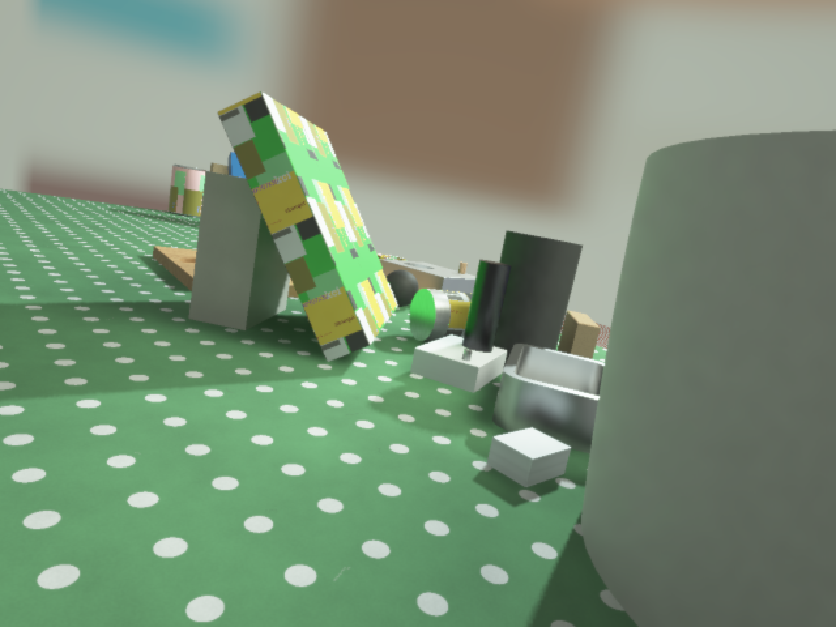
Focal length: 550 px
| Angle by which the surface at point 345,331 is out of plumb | 0 degrees |
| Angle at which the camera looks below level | 11 degrees |
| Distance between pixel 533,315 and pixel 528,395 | 13.1 cm |
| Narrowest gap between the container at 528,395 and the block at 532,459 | 2.4 cm |
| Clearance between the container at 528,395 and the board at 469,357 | 1.1 cm |
